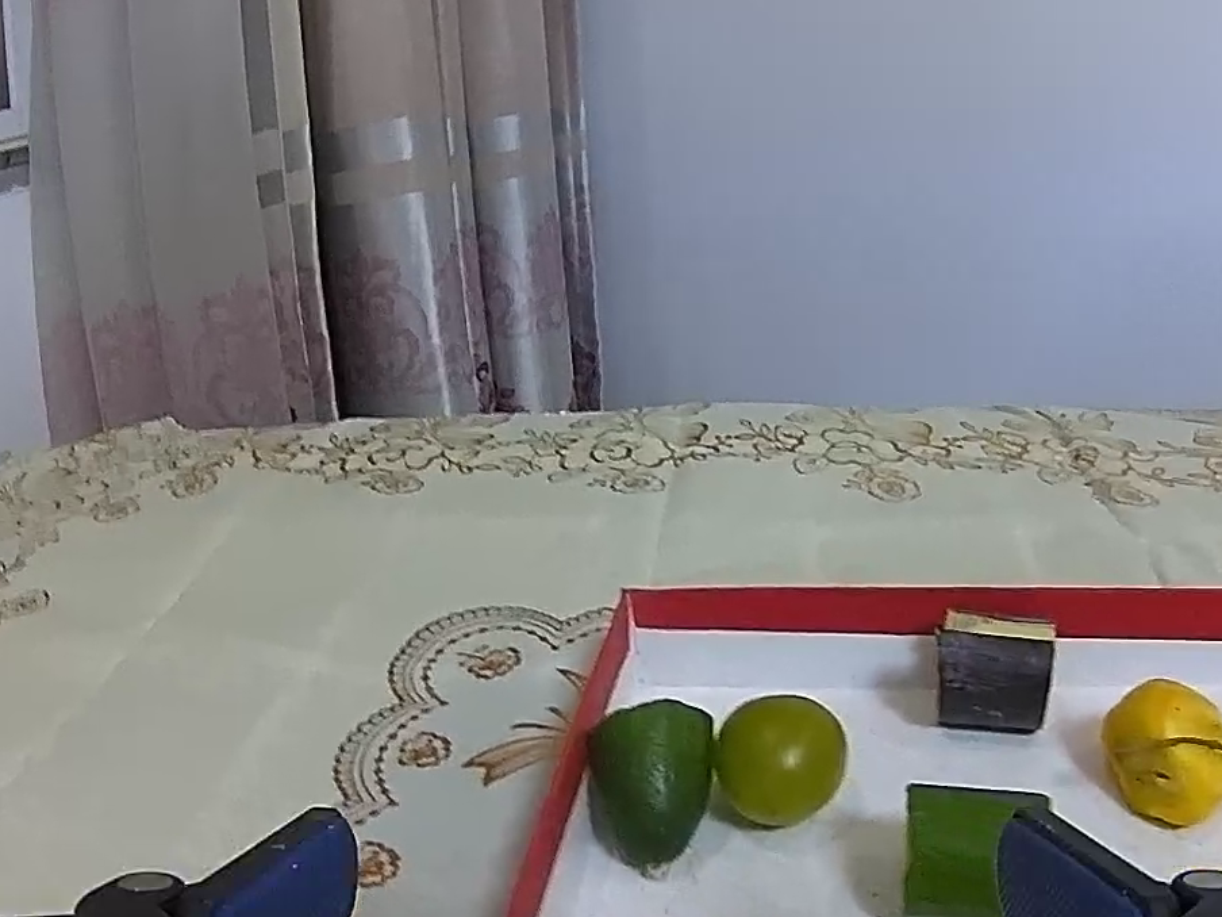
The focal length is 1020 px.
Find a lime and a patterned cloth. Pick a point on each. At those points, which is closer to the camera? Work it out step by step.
Lime: at (781, 747), depth ≈ 25.4 cm
Patterned cloth: at (143, 643), depth ≈ 36.1 cm
Depths: 25.4 < 36.1
Answer: lime
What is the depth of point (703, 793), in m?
0.254
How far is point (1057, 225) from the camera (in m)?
0.993
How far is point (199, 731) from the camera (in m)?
0.311
